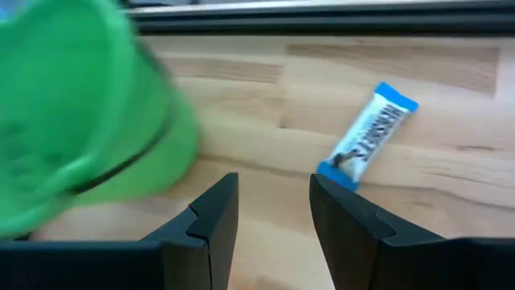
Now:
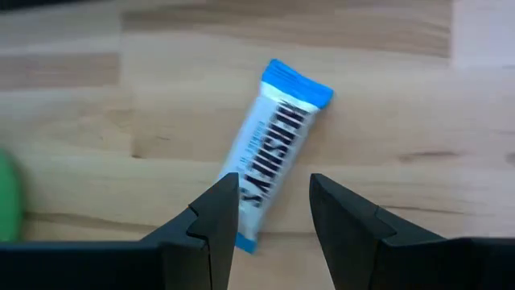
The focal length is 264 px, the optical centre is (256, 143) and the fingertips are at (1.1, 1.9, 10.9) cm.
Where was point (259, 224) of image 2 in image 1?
[363, 172]
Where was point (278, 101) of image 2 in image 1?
[385, 104]
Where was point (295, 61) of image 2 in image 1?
[396, 84]
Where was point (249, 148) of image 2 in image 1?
[363, 128]
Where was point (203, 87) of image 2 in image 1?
[334, 91]
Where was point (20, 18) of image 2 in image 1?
[218, 38]
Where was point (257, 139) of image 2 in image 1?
[368, 123]
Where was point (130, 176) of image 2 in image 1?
[275, 138]
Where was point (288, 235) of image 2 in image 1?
[378, 185]
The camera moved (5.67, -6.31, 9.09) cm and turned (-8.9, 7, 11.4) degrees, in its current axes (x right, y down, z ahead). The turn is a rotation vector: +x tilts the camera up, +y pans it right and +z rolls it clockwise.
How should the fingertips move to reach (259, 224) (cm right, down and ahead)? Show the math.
In image 1: (363, 172)
Lens distortion: small
With the camera's turn undone = (363, 172) rotated by (8.9, -7, -11.4) degrees = (327, 113)
Shift in y = 113 - 224 = -111 px
Pixels from centre = 113 - 143 = -30 px
Depth = (focal length × move down - pixels from centre × move ahead) / shift = (264 × (-6.31) - (-30) × 9.09) / (-111) = (-1665.84 - (-272.7)) / (-111) = -1393.14 / (-111) = 12.6 cm
Right of the camera = (x - centre x) × depth / focal length = (259 - 256) × 12.6 / 264 = 0.1 cm
Down from the camera = (y - centre y) × depth / focal length = (224 - 143) × 12.6 / 264 = 3.9 cm
Offset = (right, down, depth) - fingertips = (0.1, 3.9, 12.6) - (1.1, 1.9, 10.9) = (-1.0, 2.0, 1.7) cm
Is that point where the fingertips would close? no
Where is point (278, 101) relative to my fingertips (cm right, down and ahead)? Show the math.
In image 1: (385, 104)
Lens distortion: small
With the camera's turn undone = (385, 104) rotated by (8.9, -7, -11.4) degrees = (338, 42)
Shift in x = 338 - 278 = 60 px
Pixels from centre = 338 - 256 = 82 px
Depth = (focal length × move right - pixels from centre × move ahead) / shift = (264 × 5.67 - 82 × 9.09) / 60 = (1496.88 - 745.38) / 60 = 751.5 / 60 = 12.5 cm
Right of the camera = (x - centre x) × depth / focal length = (278 - 256) × 12.5 / 264 = 1.0 cm
Down from the camera = (y - centre y) × depth / focal length = (101 - 143) × 12.5 / 264 = -2.0 cm
Offset = (right, down, depth) - fingertips = (1.0, -2.0, 12.5) - (1.1, 1.9, 10.9) = (-0.1, -3.9, 1.6) cm
Is that point where the fingertips would close? no
